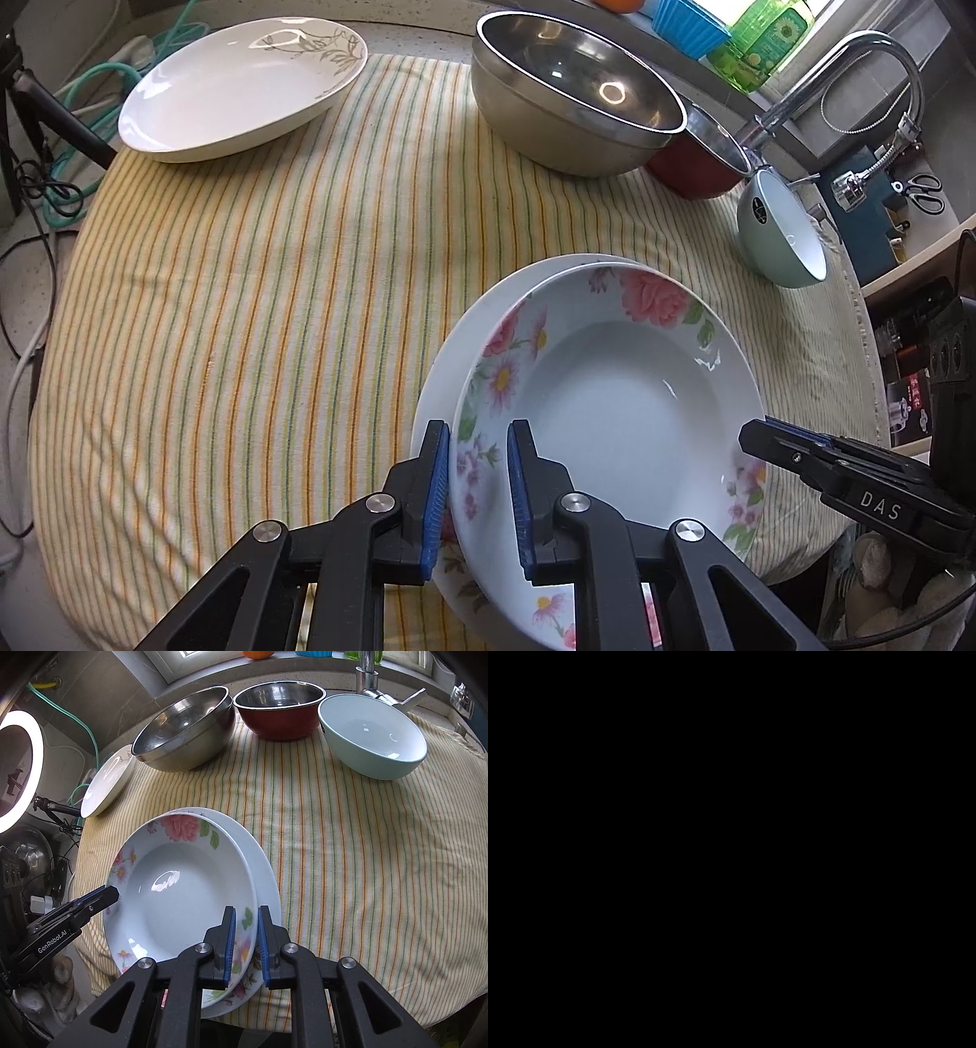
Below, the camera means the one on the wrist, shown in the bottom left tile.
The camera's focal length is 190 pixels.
Question: Is the surface at x=289, y=980 nearer to the point the photo was taken from than the red bowl at x=279, y=709?
Answer: Yes.

Question: Is the surface at x=178, y=739 nearer to the point the photo was taken from than the surface at x=325, y=971?
Answer: No.

Question: Is the surface at x=371, y=1000 nearer to the point the photo was taken from than the pale green bowl at x=374, y=737?
Answer: Yes.

Question: Is the surface at x=242, y=852 nearer to the point the photo was taken from than the surface at x=126, y=836?
Answer: Yes.

Question: If you stretched a string from the red bowl at x=279, y=709 straight to the surface at x=126, y=836, how long would it be? Roughly is fine.
Answer: Somewhere around 25cm.

Question: Camera-to-surface at x=298, y=763 range? Roughly is fine.
Answer: Close to 18cm.

